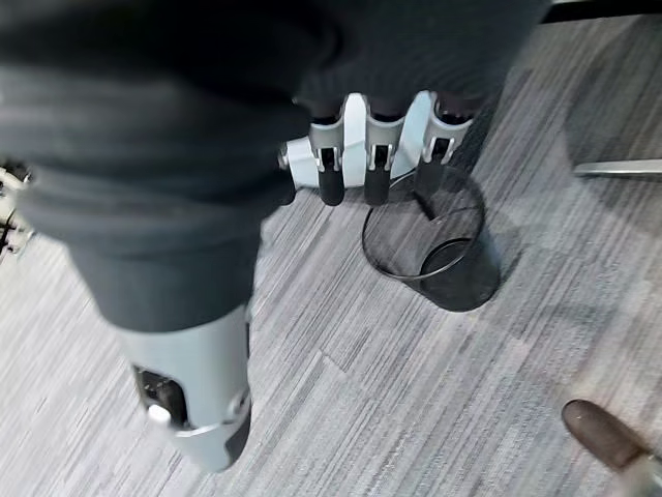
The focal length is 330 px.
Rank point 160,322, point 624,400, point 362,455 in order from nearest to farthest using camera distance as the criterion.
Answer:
1. point 160,322
2. point 624,400
3. point 362,455

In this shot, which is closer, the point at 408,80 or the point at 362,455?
the point at 408,80

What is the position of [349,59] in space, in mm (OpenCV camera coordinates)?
(7, -41, 65)

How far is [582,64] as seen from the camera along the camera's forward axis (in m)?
0.735

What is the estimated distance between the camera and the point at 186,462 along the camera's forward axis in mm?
937

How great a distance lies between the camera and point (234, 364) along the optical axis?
7.0cm

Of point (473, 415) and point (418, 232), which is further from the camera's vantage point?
point (418, 232)

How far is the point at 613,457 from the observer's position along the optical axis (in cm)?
47.9

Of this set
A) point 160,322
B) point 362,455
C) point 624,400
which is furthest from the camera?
point 362,455

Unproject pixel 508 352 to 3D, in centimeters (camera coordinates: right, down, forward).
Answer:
(35.7, 16.5, 60.5)

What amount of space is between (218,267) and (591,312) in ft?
2.332

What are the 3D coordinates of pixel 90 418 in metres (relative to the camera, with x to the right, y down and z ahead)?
(-0.941, 0.651, 1.362)

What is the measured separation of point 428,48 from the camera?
6.4cm

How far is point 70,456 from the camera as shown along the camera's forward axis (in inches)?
52.59

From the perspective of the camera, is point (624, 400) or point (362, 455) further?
point (362, 455)

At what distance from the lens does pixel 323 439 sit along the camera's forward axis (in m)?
0.726

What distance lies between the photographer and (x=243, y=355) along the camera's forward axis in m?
0.073

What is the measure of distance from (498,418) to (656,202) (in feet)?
1.555

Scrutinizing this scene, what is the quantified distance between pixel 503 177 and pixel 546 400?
46.9 cm

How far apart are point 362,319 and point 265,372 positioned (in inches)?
12.71

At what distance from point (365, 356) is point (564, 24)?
957mm

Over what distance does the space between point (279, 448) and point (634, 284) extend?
2.558 feet

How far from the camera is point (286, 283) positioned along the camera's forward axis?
3.297 feet
